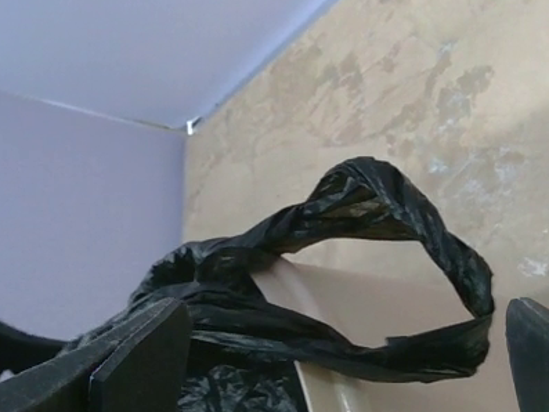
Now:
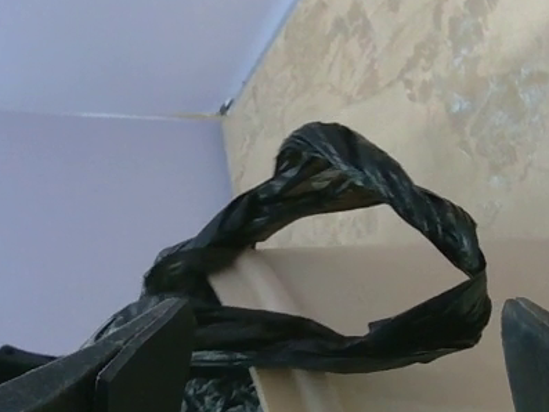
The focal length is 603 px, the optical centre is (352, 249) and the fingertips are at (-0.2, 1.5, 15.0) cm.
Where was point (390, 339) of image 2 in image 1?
[403, 354]
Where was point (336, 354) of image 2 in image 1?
[352, 358]
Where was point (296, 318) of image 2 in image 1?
[320, 323]
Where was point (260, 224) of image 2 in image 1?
[299, 237]
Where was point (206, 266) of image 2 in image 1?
[251, 265]
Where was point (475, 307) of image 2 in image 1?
[477, 344]
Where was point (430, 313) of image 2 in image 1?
[440, 339]
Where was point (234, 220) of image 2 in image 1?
[280, 228]
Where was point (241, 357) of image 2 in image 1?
[268, 345]
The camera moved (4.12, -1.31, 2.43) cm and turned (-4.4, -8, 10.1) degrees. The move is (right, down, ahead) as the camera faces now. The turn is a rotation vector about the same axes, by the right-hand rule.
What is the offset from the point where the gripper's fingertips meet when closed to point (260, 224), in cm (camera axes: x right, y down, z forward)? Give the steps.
Same point in image 1: (299, 237)
Lens distortion: small
With the camera's turn undone = (299, 237) rotated by (4.4, 8, -10.1) degrees = (378, 193)
Parallax in x = 378 − 260 = 118 px
Pixels from centre = 378 − 352 = 26 px
Depth = (focal length × move right − pixels from centre × move ahead) ÷ parallax = (603 × 4.12 − 26 × 2.43) ÷ 118 = (2484.36 − 63.18) ÷ 118 = 2421.18 ÷ 118 = 20.5 cm
Right of the camera = (x − centre x) × depth ÷ focal length = (260 − 352) × 20.5 ÷ 603 = -3.1 cm
Down from the camera = (y − centre y) × depth ÷ focal length = (224 − 249) × 20.5 ÷ 603 = -0.8 cm
From the fingertips = (right, down, depth) − fingertips = (-3.1, -0.8, 20.5) − (-0.2, 1.5, 15.0) = (-2.9, -2.3, 5.5) cm
Between the fingers? no
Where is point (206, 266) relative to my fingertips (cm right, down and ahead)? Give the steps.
Same point in image 1: (251, 265)
Lens distortion: small
With the camera's turn undone = (251, 265) rotated by (4.4, 8, -10.1) degrees = (336, 229)
Parallax in x = 336 − 206 = 130 px
Pixels from centre = 336 − 352 = -16 px
Depth = (focal length × move right − pixels from centre × move ahead) ÷ parallax = (603 × 4.12 − (-16) × 2.43) ÷ 130 = (2484.36 − (-38.88)) ÷ 130 = 2523.24 ÷ 130 = 19.4 cm
Right of the camera = (x − centre x) × depth ÷ focal length = (206 − 352) × 19.4 ÷ 603 = -4.7 cm
Down from the camera = (y − centre y) × depth ÷ focal length = (266 − 249) × 19.4 ÷ 603 = 0.5 cm
From the fingertips = (right, down, depth) − fingertips = (-4.7, 0.5, 19.4) − (-0.2, 1.5, 15.0) = (-4.5, -1.0, 4.4) cm
Between the fingers? no
